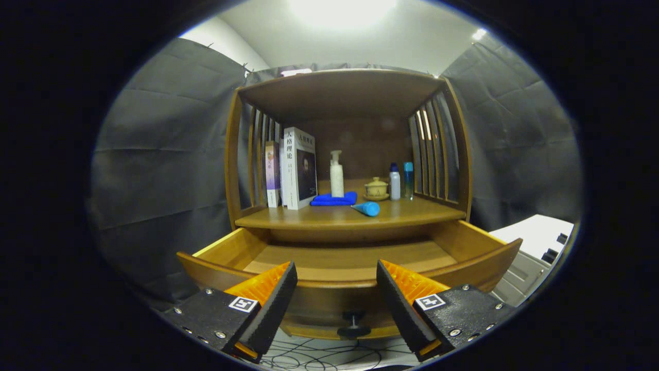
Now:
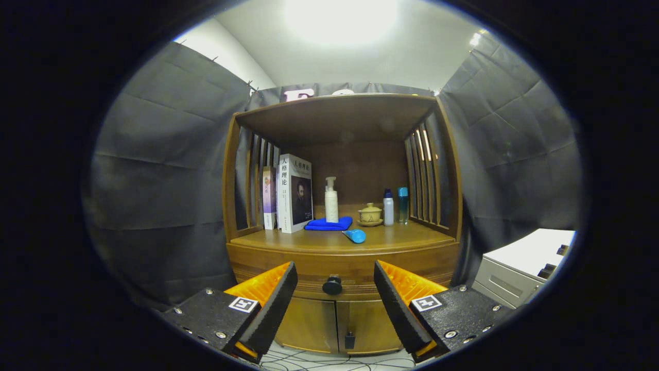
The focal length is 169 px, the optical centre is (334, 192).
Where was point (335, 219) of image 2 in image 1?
[341, 194]
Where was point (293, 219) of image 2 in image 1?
[299, 194]
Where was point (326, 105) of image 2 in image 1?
[330, 80]
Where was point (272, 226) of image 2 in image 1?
[276, 204]
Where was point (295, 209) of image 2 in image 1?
[301, 185]
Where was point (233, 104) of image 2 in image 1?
[228, 86]
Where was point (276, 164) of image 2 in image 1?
[278, 138]
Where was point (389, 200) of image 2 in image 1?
[395, 174]
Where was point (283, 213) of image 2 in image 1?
[289, 188]
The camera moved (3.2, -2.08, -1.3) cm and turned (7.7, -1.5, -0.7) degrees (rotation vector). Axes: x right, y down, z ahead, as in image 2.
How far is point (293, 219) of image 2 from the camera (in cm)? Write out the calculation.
Same point in image 1: (299, 194)
Lens distortion: small
Corrected for the turn = (299, 194) rotated by (-7.7, 1.5, 0.7) degrees = (303, 216)
Disparity in x = 303 - 293 = 10 px
Pixels from centre = 303 - 334 = -31 px
Depth = (focal length * move right - pixels from centre * move ahead) / disparity = (169 * 3.2 - (-31) * (-1.3)) / 10 = (540.8 - 40.3) / 10 = 500.5 / 10 = 50.0 cm
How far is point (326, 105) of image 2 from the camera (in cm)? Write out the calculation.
Same point in image 1: (330, 80)
Lens distortion: too large to triangulate
Estimated depth: about 36.8 cm
